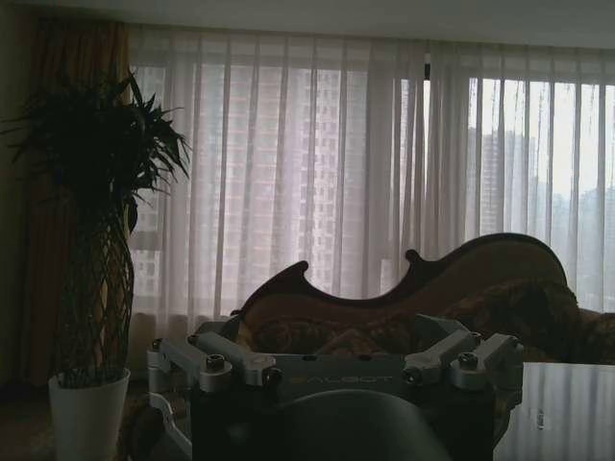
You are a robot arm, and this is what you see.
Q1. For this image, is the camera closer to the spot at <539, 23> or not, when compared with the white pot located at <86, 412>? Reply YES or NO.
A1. NO

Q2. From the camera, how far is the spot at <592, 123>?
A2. The depth is 2.517 metres.

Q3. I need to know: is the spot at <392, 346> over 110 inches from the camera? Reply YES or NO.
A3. NO

